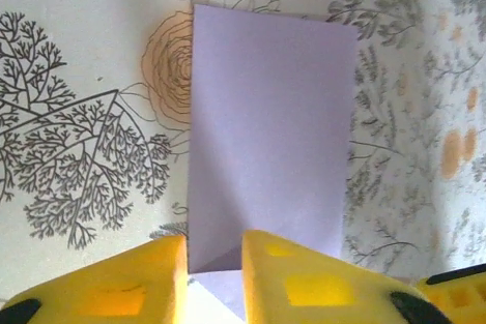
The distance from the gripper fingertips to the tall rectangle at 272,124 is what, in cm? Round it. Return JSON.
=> {"estimate_cm": 8}
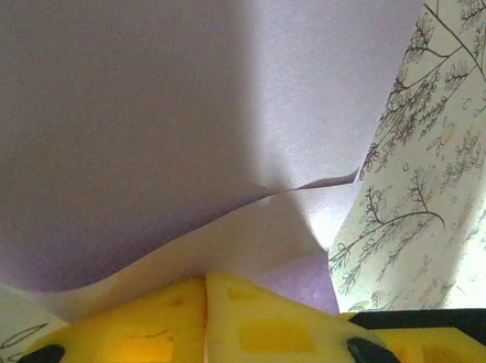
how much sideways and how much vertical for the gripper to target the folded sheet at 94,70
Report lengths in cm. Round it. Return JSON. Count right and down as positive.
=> {"right_cm": -2, "down_cm": -5}
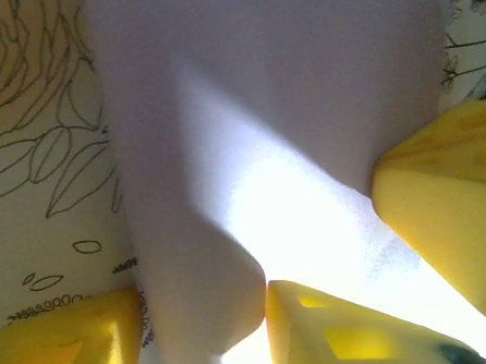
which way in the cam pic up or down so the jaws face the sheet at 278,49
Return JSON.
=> {"estimate": "up"}
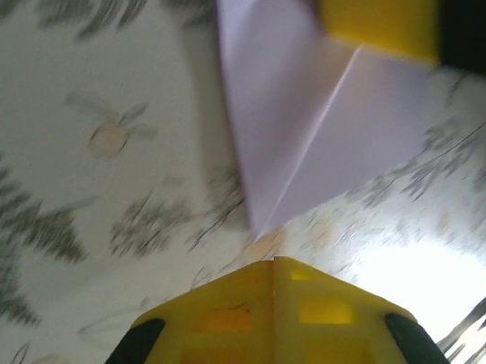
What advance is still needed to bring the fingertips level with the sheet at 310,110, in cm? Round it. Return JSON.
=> {"estimate_cm": 5}
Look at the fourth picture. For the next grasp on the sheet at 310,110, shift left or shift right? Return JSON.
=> {"estimate": "right"}
